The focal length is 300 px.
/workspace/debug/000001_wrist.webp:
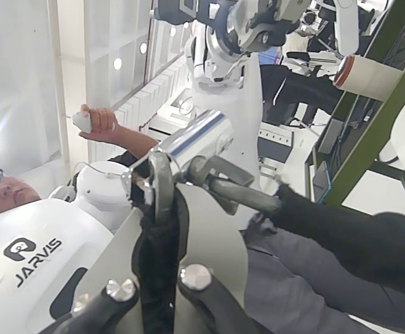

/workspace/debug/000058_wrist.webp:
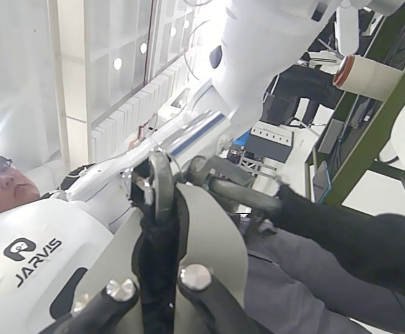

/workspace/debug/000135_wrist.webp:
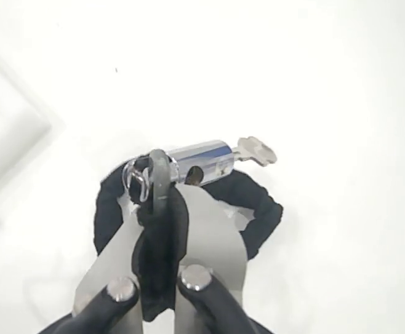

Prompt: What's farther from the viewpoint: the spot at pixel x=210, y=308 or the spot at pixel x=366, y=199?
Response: the spot at pixel x=366, y=199

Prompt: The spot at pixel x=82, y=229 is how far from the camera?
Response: Its depth is about 259mm.

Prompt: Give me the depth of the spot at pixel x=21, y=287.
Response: 242mm from the camera.

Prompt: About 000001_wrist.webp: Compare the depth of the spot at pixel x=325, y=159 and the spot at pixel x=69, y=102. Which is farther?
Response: My answer is the spot at pixel x=69, y=102.

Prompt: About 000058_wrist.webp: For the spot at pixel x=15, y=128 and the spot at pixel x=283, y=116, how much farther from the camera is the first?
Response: 740mm more distance.

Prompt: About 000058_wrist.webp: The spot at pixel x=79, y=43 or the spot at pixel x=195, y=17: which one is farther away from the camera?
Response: The spot at pixel x=195, y=17 is farther.

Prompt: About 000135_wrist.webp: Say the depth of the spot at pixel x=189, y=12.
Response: 311mm from the camera.

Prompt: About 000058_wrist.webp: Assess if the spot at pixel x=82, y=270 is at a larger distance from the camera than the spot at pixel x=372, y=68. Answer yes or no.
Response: No.

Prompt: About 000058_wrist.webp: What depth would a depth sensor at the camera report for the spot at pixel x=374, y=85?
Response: I'd say 746mm.

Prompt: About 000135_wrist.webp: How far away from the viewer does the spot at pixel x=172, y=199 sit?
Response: 109mm.

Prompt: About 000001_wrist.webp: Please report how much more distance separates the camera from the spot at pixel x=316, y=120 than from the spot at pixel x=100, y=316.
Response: My estimate is 3291mm.

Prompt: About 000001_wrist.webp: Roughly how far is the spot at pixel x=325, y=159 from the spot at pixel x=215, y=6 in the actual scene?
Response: Roughly 777mm in a straight line.

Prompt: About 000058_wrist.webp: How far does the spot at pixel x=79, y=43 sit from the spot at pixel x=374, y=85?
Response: ~4615mm

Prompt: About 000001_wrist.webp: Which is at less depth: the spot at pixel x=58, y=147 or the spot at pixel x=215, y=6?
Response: Looks like the spot at pixel x=215, y=6.

